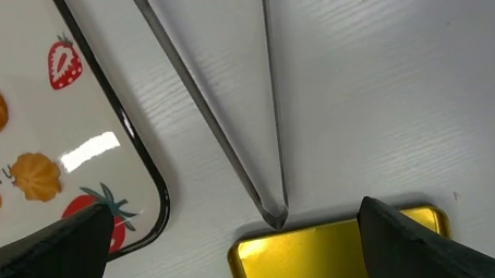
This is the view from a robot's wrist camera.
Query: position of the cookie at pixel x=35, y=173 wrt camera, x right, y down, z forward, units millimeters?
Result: (-182, 15, 364)
